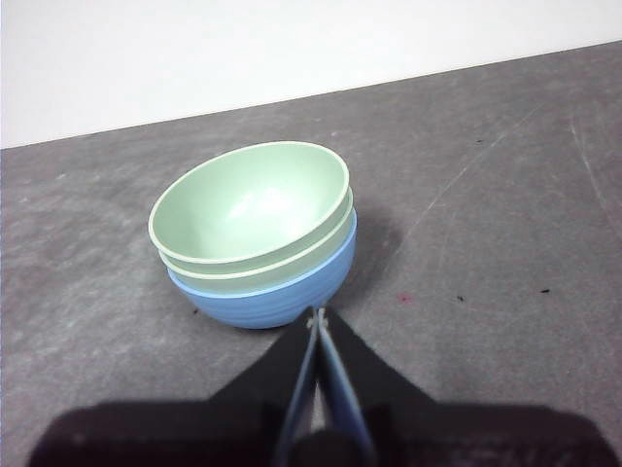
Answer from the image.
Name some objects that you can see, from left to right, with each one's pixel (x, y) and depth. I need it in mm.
light green bowl: [247, 208]; 386 mm
light green bowl: [263, 277]; 250 mm
blue bowl: [280, 305]; 265 mm

